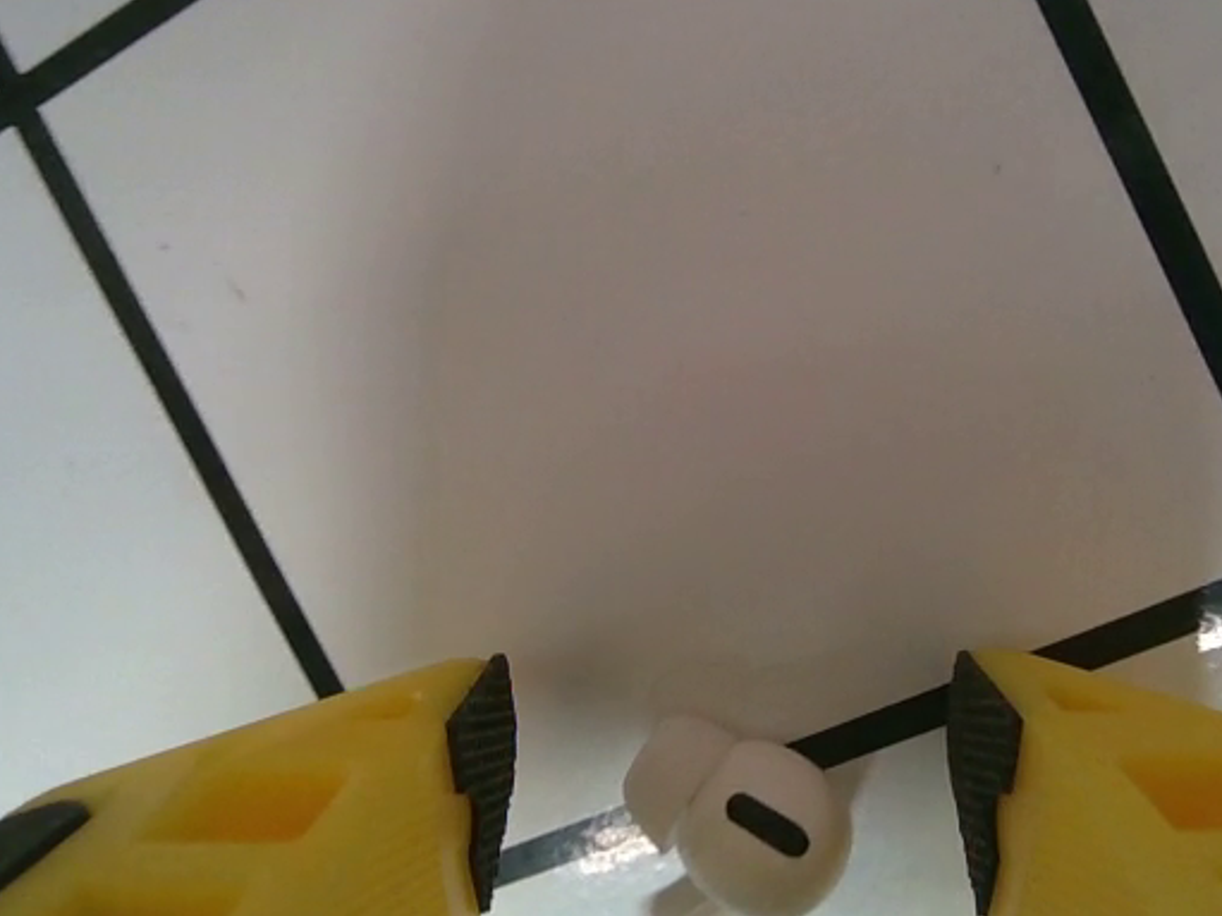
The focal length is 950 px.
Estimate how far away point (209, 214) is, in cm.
10.1
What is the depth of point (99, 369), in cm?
10.6
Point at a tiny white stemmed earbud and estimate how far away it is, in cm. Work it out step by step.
Pixel: (742, 826)
Endpoints: (632, 766), (840, 869)
Span in pixels = √((840 − 632)² + (869 − 766)²) = 232 px
Physical span ≈ 2.4 cm
Depth = focal length × physical span / span in pixels = 950 × 2.4 / 232 = 9.8 cm
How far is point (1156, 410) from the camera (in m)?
0.087
